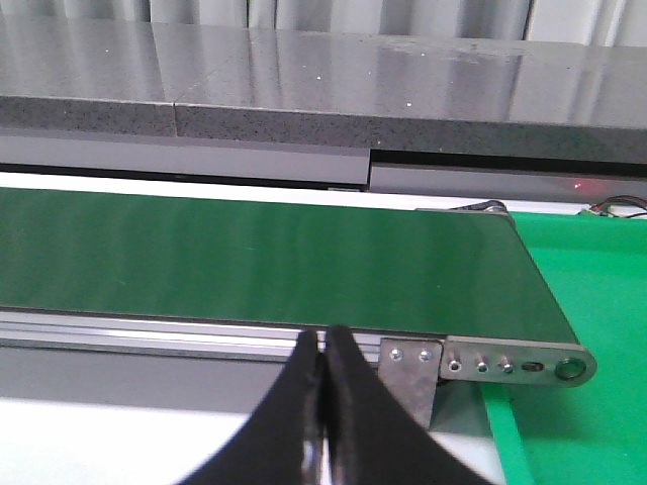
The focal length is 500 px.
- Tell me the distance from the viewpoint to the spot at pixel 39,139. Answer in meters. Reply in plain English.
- The spot at pixel 39,139 lies at roughly 0.585 meters from the camera.
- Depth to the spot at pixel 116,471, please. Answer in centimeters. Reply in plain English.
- The spot at pixel 116,471 is at a depth of 27.4 centimeters.
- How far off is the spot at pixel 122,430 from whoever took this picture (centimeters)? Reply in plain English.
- In this image, the depth of the spot at pixel 122,430 is roughly 29.7 centimeters.
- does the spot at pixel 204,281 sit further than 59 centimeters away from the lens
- Nope.
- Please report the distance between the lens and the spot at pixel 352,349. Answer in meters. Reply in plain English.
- The camera is separated from the spot at pixel 352,349 by 0.101 meters.
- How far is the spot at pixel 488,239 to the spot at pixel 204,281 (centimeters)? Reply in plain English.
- A straight line from the spot at pixel 488,239 to the spot at pixel 204,281 would be 20.5 centimeters long.
